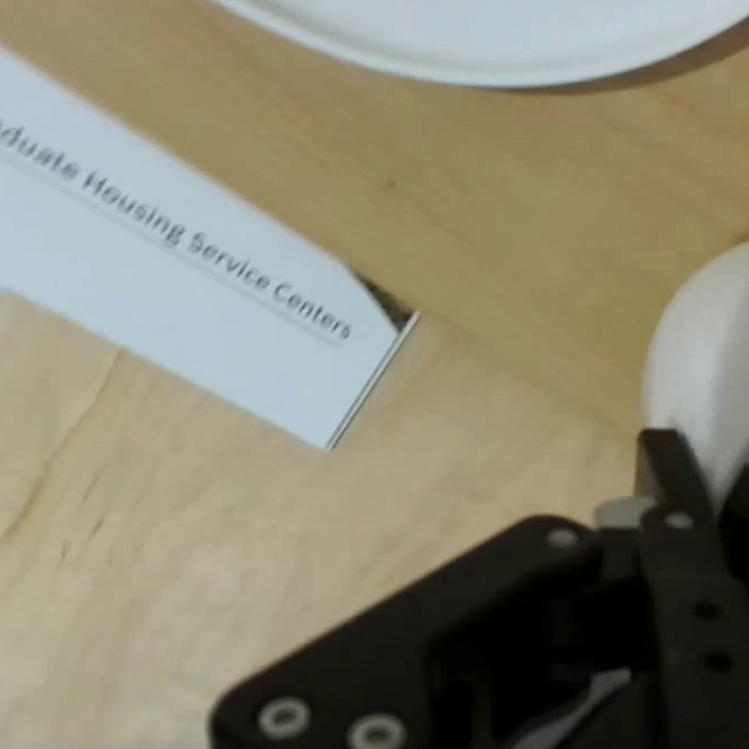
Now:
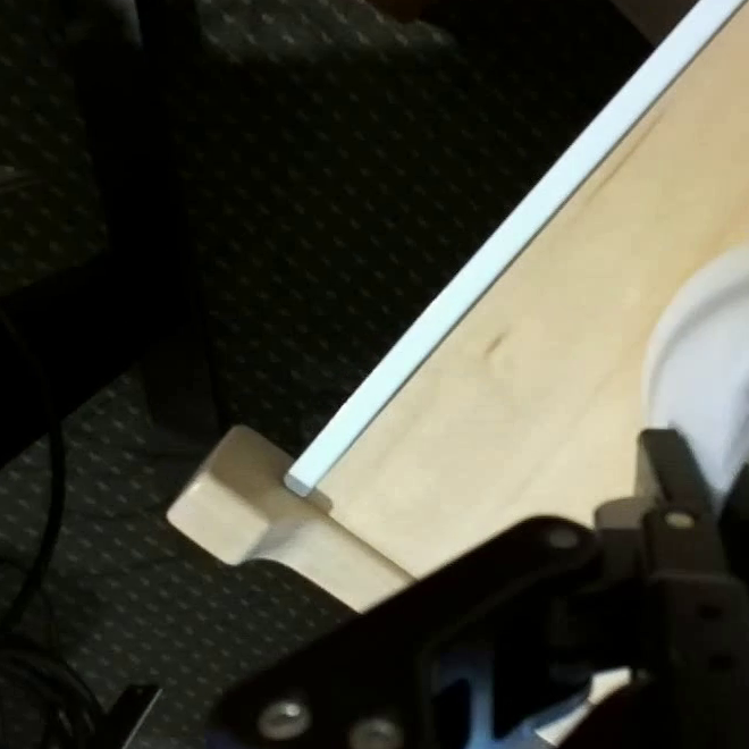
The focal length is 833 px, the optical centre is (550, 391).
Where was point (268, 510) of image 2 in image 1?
out of view
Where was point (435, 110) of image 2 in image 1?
hidden
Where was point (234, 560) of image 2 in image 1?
out of view
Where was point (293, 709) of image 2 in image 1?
on the gripper
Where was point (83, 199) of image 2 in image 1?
out of view
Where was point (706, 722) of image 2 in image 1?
on the gripper
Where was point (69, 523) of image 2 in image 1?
out of view
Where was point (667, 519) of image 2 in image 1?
on the gripper
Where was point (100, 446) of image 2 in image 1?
out of view
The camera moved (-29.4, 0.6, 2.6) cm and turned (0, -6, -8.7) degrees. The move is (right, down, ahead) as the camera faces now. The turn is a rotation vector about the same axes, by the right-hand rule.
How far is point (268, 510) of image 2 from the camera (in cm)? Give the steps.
In image 1: out of view, so can't triangulate
Depth ≈ 23.1 cm
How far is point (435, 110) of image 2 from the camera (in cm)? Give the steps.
In image 1: hidden, so can't triangulate
Depth ≈ 85.2 cm
